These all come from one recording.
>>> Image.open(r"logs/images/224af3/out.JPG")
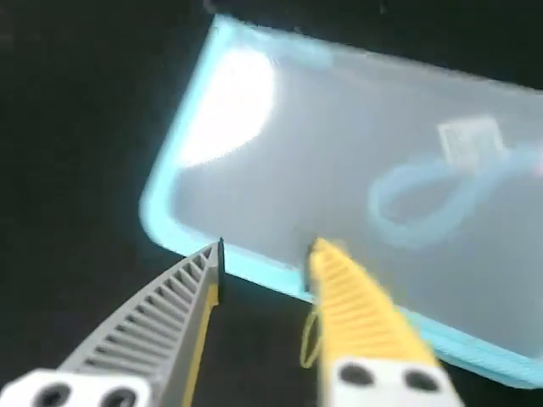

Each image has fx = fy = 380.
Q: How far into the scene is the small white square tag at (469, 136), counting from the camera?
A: The small white square tag at (469, 136) sits about 0.198 m away.
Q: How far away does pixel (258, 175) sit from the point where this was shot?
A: Depth: 0.206 m.
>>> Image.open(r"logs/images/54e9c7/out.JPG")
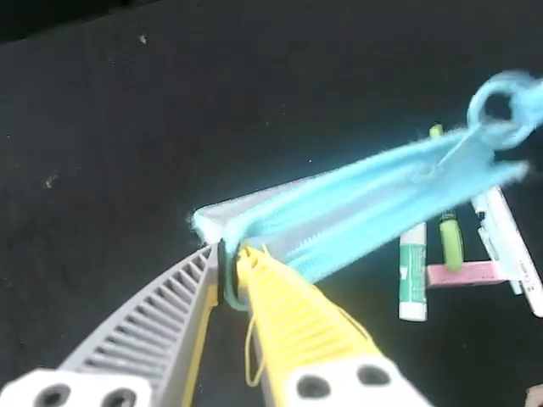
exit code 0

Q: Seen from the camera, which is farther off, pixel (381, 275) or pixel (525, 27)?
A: Probably pixel (525, 27).
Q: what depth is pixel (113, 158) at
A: I'd say 0.358 m.
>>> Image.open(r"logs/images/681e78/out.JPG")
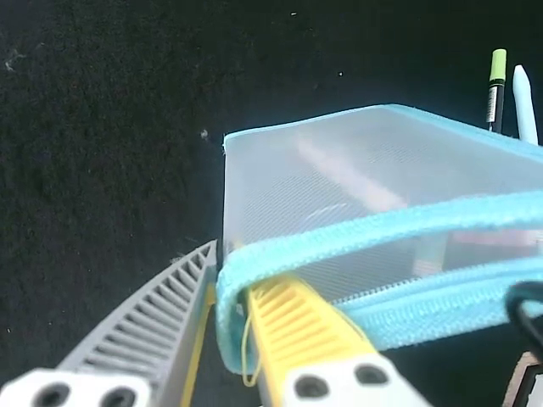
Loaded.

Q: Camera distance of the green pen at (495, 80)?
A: Around 0.238 m.
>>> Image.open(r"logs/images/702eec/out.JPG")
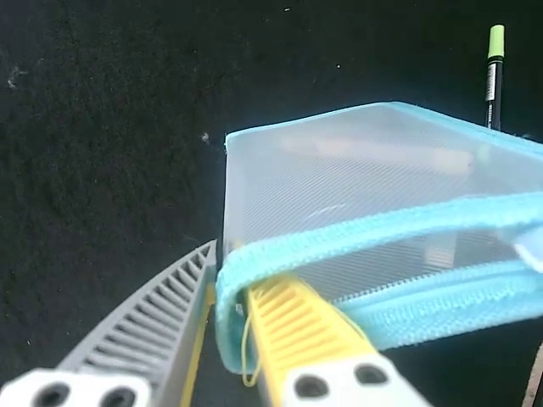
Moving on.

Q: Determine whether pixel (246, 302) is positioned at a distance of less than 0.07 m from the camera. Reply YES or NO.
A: NO.
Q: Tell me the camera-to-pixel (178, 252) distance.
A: 0.246 m from the camera.
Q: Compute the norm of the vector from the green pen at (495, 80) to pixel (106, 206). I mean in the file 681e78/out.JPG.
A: My estimate is 0.250 m.
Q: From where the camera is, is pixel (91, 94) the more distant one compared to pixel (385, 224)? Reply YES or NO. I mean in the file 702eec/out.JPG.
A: YES.
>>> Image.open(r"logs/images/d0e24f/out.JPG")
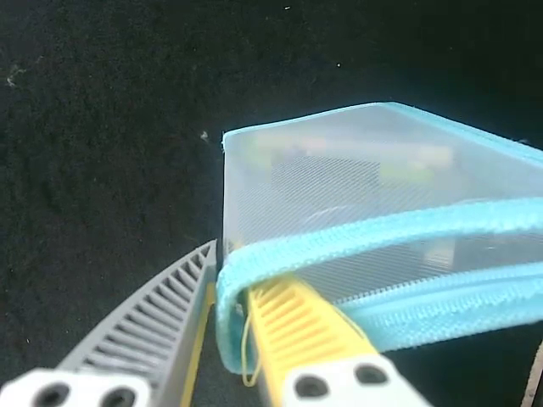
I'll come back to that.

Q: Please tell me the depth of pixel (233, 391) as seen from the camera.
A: 0.287 m from the camera.
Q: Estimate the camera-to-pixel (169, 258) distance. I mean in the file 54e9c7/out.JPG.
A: Looks like 0.302 m.
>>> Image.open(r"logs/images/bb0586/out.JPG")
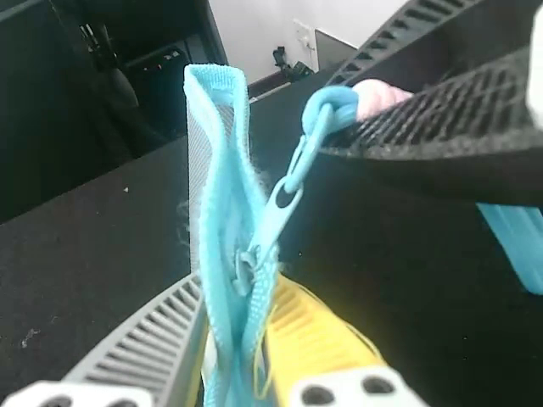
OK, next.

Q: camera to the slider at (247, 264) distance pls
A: Depth: 0.119 m.
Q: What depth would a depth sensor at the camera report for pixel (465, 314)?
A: That's 0.263 m.
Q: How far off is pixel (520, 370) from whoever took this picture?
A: Maybe 0.229 m.
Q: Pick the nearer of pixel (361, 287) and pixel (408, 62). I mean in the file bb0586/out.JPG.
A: Pixel (408, 62), by the look of it.
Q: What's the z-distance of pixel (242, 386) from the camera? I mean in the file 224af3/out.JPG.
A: Pixel (242, 386) sits about 0.185 m away.
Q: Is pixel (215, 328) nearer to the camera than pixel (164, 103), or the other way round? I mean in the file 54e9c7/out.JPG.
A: Going with pixel (215, 328).
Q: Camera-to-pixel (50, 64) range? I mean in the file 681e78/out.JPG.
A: Its depth is about 0.211 m.
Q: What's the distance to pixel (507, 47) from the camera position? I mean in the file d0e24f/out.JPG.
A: Looks like 0.225 m.
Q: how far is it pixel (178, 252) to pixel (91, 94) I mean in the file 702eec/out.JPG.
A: I get 0.106 m.
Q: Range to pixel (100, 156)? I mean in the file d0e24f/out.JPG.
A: 0.226 m.
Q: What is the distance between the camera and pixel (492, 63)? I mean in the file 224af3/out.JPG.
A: 0.215 m or so.
